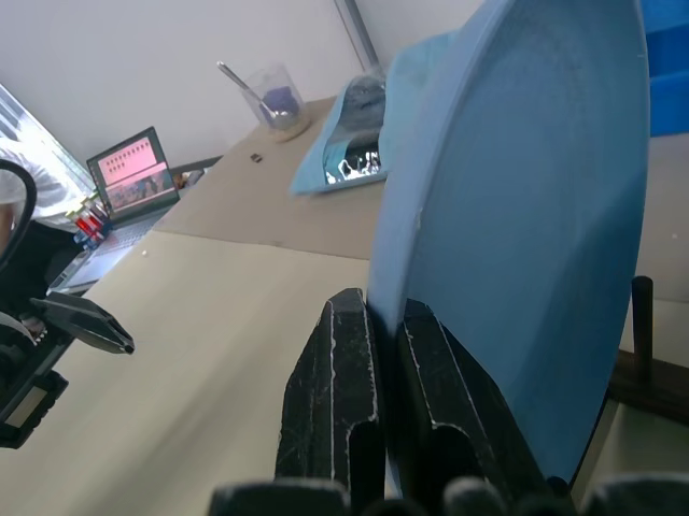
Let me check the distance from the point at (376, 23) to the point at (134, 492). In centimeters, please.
84.0
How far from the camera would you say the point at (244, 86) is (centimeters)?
72.6
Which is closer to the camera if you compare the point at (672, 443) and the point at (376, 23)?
point at (672, 443)
